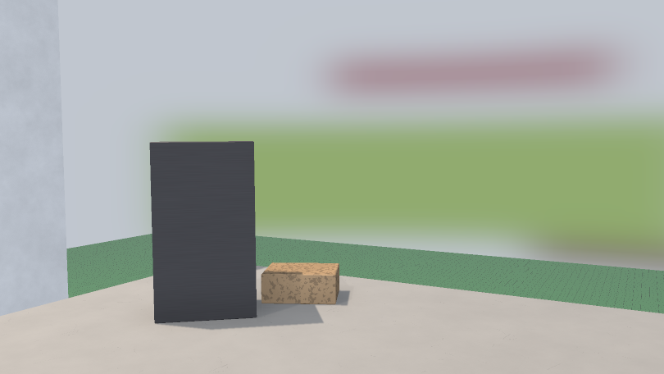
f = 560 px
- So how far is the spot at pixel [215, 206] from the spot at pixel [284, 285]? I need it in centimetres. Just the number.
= 11.7
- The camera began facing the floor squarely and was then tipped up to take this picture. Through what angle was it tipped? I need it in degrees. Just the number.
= 86
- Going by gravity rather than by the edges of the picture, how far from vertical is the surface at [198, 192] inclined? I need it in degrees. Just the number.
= 0
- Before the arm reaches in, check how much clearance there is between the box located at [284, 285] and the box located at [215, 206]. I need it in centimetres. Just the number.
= 0.6
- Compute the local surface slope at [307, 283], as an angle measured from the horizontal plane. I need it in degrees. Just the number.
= 90
